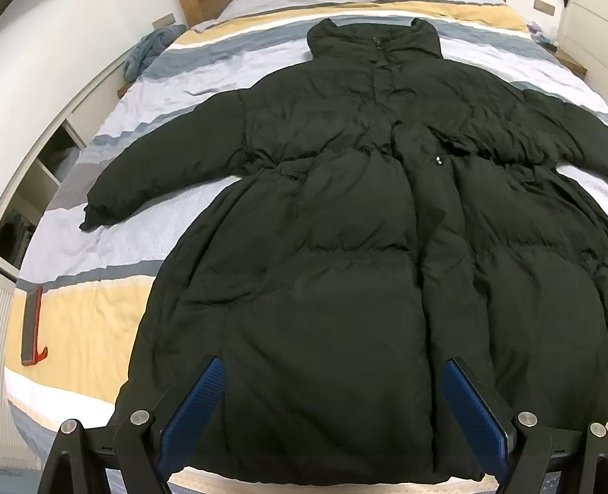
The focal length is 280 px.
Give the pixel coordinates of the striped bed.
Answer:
(78, 315)

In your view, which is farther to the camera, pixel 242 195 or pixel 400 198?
pixel 242 195

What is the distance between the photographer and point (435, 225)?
214 millimetres

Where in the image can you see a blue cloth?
(142,51)

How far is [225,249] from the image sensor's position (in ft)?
0.87

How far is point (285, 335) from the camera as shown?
0.652ft

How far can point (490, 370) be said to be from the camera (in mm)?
151

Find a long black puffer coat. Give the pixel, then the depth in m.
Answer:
(350, 264), 0.220 m

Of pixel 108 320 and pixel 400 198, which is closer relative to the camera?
pixel 400 198

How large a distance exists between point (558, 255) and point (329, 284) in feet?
0.72

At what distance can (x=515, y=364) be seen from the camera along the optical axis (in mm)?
145

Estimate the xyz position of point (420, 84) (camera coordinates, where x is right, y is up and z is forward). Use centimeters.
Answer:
(19.1, 28.9, 40.4)

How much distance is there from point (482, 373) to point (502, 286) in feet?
0.23

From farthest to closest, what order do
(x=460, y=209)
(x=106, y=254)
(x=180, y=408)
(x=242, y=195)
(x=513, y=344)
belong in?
(x=106, y=254) → (x=242, y=195) → (x=460, y=209) → (x=513, y=344) → (x=180, y=408)

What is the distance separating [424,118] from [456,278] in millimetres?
294

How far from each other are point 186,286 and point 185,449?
22.7 cm

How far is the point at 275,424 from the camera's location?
0.544ft

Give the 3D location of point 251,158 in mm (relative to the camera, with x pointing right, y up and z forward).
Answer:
(-70, 117, 359)

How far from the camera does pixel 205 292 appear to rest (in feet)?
0.81

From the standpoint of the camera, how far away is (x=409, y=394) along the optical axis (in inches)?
6.17
